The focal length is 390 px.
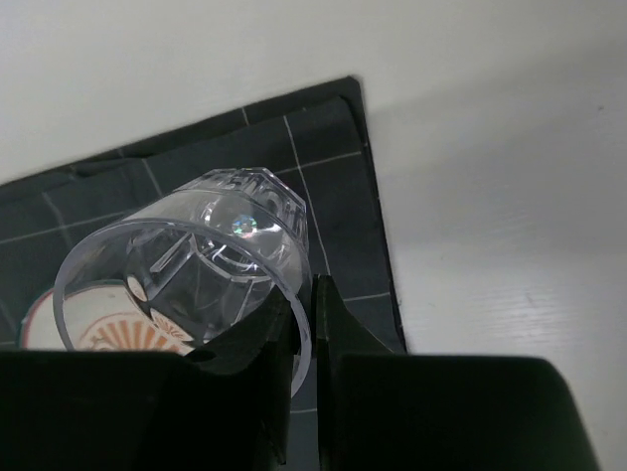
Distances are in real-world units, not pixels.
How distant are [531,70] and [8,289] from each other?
419 millimetres

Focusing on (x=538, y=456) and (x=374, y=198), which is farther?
(x=374, y=198)

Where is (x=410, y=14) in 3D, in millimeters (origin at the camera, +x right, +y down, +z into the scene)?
(53, -120, 208)

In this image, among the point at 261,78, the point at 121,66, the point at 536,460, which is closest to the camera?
the point at 536,460

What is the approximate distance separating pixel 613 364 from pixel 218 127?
0.287 metres

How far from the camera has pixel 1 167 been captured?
1.000ft

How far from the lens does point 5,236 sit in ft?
1.043

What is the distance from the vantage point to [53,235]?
305mm

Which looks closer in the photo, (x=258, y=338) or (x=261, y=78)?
(x=258, y=338)

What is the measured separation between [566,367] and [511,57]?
0.623ft

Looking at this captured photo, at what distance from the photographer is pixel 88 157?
0.282 meters

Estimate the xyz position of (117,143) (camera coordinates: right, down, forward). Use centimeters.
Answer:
(-13.7, -6.4, 27.4)

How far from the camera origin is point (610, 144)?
201 millimetres

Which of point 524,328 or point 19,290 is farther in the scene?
point 19,290

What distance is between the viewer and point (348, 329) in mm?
92

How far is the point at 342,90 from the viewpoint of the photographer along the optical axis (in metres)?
0.226

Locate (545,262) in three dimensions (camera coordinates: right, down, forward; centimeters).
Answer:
(13.7, 1.6, 22.6)

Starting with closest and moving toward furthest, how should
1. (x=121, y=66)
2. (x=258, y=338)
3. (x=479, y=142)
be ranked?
(x=258, y=338)
(x=479, y=142)
(x=121, y=66)

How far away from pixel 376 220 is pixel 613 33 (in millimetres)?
153

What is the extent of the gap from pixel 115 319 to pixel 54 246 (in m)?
0.190

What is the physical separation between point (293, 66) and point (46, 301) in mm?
265

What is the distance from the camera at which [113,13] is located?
249 millimetres

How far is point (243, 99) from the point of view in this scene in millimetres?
243
